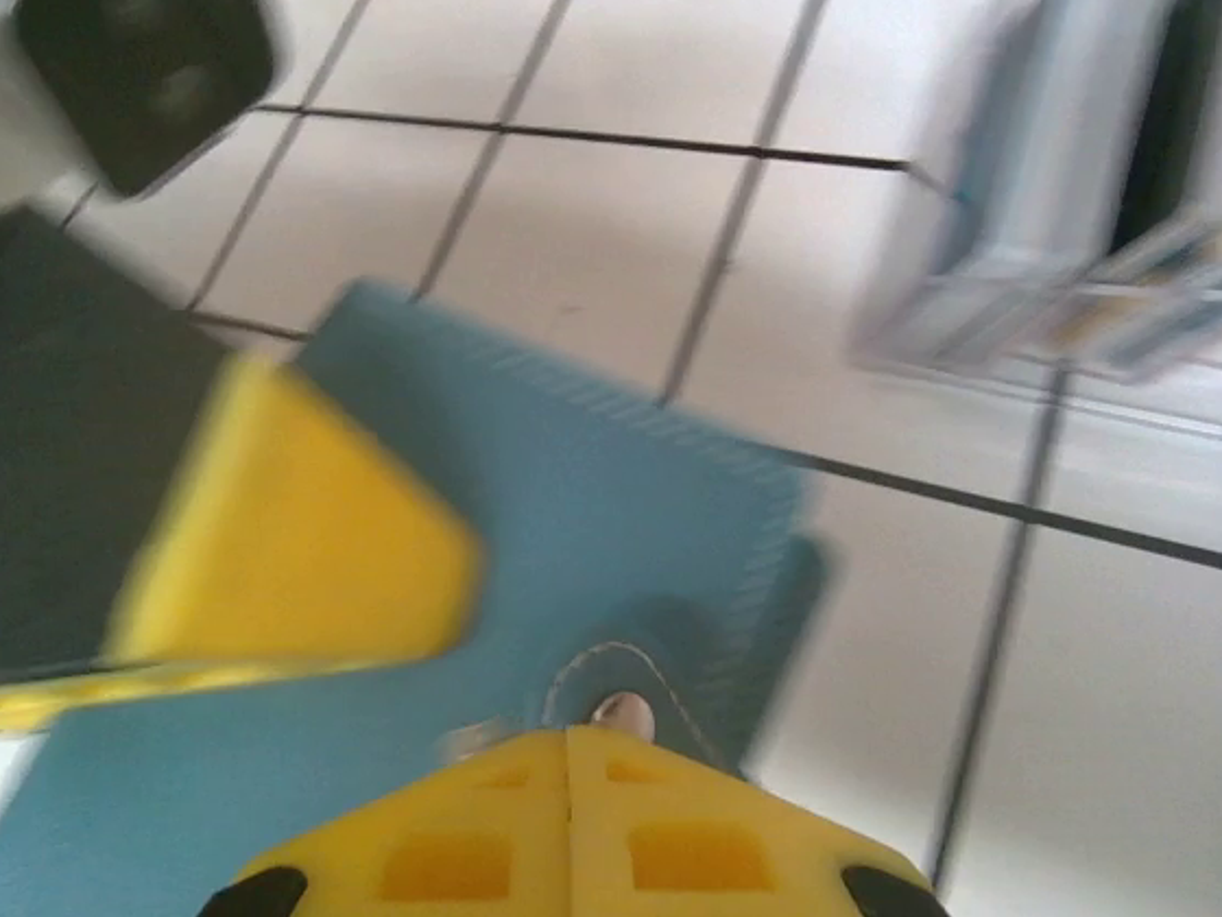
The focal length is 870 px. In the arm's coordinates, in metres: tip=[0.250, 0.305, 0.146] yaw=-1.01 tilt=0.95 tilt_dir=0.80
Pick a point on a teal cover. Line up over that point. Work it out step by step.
Teal cover: at (655, 570)
Where the gripper would land: (748, 827)
Gap right in the picture ≈ 0.010 m (as if seen from straight overhead; perspective puts the point's pixel left of the landing spot)
Gap up in the picture ≈ 0.025 m
Picture right, in the arm's axes = (cos(yaw), sin(yaw)) = (cos(-1.01), sin(-1.01)) = (0.532, -0.847)
Picture up, in the arm's axes = (-sin(yaw), cos(yaw)) = (0.847, 0.532)
Move = gap right × picture right + gap up × picture up = 0.010 × (0.532, -0.847) + 0.025 × (0.847, 0.532) = (0.026, 0.005) m
New position = tip + move = (0.250, 0.305) + (0.026, 0.005) = (0.276, 0.310) m
Distance to move = √(0.026² + 0.005²) = 0.026 m
Lined up already (within 0.02 m)? 0.026 ≥ 0.02, so no
